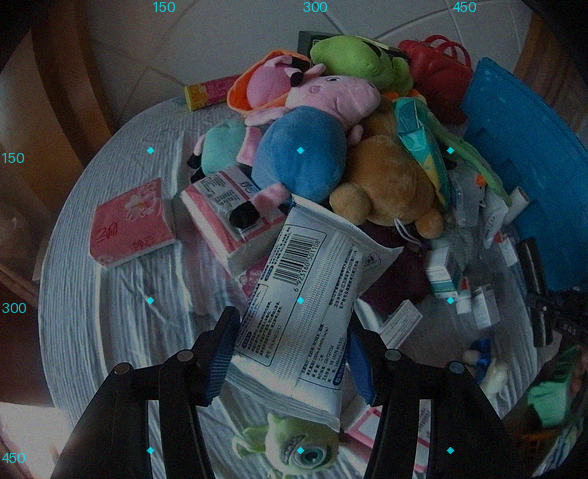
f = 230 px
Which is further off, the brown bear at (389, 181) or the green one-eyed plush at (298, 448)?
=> The brown bear.
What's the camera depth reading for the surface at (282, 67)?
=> Roughly 0.234 metres.
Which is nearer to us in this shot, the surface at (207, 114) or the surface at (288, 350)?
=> The surface at (288, 350).
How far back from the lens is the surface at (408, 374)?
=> Roughly 0.063 metres.
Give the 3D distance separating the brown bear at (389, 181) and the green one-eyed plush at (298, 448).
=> Roughly 0.254 metres.
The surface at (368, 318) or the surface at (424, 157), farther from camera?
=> The surface at (368, 318).
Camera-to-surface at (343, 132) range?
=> Roughly 0.217 metres.
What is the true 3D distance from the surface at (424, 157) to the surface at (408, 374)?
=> Roughly 0.213 metres.
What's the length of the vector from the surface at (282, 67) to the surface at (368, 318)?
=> Roughly 0.341 metres.
